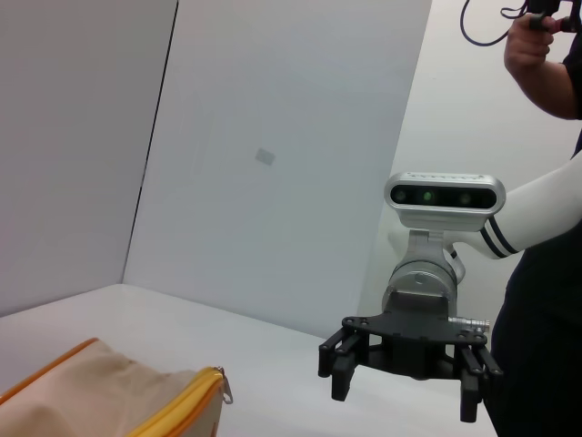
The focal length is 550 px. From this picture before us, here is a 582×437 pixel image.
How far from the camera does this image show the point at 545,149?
1.650 m

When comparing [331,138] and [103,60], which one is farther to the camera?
[331,138]

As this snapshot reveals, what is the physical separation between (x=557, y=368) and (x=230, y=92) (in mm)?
681

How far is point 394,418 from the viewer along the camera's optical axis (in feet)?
2.050

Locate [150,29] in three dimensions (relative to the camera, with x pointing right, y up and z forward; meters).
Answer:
(-0.204, 0.291, 0.847)

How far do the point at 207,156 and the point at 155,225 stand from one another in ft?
0.483

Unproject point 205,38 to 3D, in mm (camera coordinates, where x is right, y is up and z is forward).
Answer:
(-129, 299, 912)

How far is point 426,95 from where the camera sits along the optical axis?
5.588 feet

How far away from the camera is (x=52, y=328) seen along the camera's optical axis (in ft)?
2.177

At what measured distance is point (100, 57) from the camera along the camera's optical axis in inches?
29.19

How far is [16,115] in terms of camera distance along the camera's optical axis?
2.021 ft

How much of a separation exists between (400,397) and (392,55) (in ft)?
1.664

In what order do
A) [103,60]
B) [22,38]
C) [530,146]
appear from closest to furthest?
[22,38], [103,60], [530,146]

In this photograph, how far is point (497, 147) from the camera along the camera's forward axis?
1.671 metres

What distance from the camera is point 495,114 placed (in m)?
1.669

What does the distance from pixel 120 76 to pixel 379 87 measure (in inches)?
15.33

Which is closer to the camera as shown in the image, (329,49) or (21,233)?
(21,233)

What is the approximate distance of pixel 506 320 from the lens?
97.9 centimetres

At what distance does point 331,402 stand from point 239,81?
20.84 inches

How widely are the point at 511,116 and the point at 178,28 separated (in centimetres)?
112.7

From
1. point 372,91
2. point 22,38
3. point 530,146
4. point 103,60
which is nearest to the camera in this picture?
point 22,38

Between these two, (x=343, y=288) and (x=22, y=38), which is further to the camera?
(x=343, y=288)

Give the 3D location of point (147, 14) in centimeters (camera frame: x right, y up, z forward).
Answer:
(-20.4, 30.8, 83.1)
